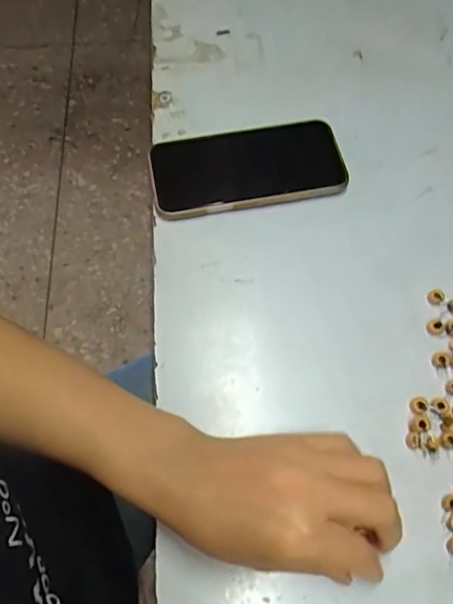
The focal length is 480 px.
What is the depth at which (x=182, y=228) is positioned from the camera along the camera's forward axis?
400 mm

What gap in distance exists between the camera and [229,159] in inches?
16.92

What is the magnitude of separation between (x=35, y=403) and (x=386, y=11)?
1.717 feet

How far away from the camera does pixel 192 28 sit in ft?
1.635

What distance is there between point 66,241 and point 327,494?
1.153 meters

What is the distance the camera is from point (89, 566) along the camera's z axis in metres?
0.400

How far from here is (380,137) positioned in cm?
44.7

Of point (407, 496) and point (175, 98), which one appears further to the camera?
point (175, 98)

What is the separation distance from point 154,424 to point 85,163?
4.114ft

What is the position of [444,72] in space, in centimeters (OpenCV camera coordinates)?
(21.8, -22.9, 48.3)

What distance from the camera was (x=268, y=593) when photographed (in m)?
0.290

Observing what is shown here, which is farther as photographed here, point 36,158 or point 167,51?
point 36,158

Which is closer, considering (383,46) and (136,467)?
(136,467)

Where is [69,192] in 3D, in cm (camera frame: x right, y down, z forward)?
(-43.7, -30.5, 135.0)

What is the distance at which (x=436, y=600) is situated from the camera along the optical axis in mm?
292

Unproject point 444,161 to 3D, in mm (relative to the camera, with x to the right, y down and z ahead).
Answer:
(194, -125, 431)

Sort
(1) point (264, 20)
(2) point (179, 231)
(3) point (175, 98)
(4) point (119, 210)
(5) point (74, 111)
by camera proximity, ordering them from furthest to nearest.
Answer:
1. (5) point (74, 111)
2. (4) point (119, 210)
3. (1) point (264, 20)
4. (3) point (175, 98)
5. (2) point (179, 231)

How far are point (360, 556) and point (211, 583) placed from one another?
3.73 inches

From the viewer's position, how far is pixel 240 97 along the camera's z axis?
46.8 cm

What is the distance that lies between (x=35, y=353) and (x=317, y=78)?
14.61 inches

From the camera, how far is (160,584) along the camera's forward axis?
0.952ft

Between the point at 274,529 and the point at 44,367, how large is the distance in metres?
0.169

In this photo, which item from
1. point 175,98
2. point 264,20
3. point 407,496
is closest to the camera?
point 407,496
